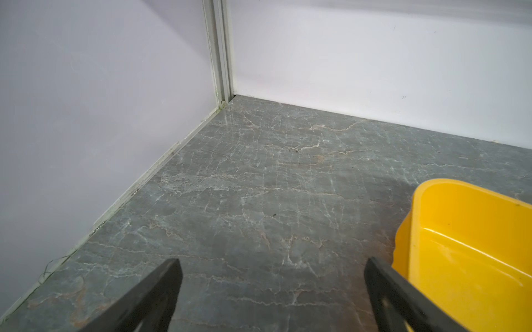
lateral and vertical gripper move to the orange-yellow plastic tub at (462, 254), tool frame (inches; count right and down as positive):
8.0, 3.1
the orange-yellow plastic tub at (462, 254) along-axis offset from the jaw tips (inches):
2.7
